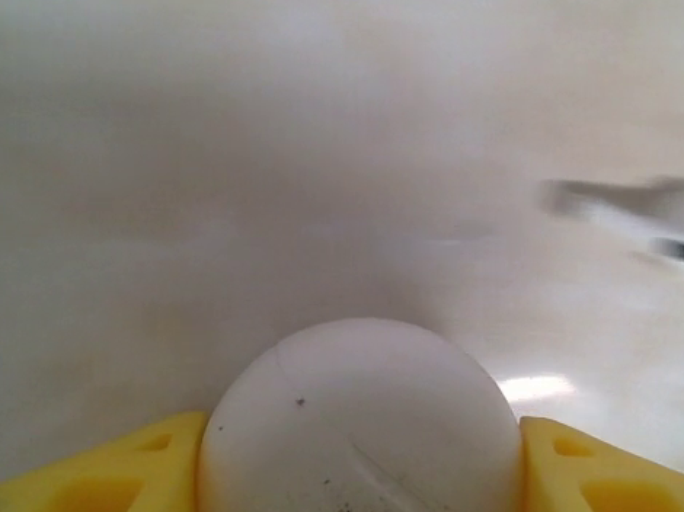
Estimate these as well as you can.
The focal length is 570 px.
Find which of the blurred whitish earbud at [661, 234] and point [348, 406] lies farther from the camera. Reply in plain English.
I'd go with the blurred whitish earbud at [661, 234].

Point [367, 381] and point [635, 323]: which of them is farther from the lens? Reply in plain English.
Point [635, 323] sits farther back.

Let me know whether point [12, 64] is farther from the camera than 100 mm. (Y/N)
N

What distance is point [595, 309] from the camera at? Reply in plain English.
It's roughly 111 mm from the lens.

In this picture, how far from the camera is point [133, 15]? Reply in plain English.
Maybe 84 mm.

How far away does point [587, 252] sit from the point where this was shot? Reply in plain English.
Point [587, 252] sits about 108 mm away.

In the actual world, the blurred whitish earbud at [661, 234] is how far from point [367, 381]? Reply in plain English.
Roughly 72 mm.

